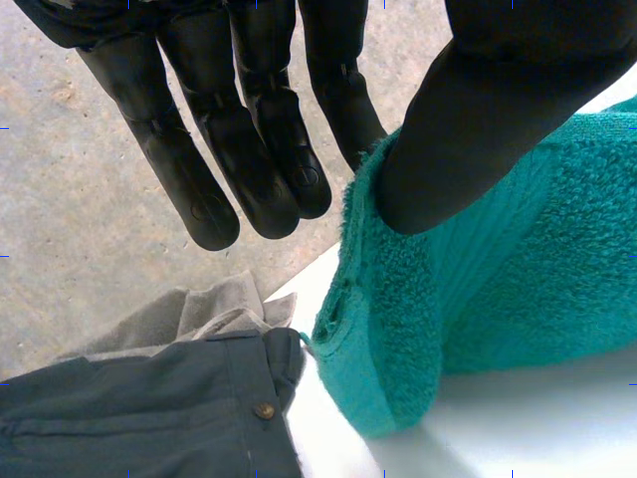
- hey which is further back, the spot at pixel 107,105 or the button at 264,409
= spot at pixel 107,105
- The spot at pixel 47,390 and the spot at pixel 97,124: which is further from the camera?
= spot at pixel 97,124
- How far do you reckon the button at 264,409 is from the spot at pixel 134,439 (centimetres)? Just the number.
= 9.5
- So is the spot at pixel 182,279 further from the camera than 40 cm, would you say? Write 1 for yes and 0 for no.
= 1
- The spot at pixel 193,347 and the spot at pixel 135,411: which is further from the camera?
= spot at pixel 193,347
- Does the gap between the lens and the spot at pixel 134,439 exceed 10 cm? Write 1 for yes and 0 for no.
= 1
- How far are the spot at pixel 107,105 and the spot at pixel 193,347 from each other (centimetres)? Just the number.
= 38.4
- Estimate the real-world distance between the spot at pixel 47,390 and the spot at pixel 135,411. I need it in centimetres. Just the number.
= 7.3
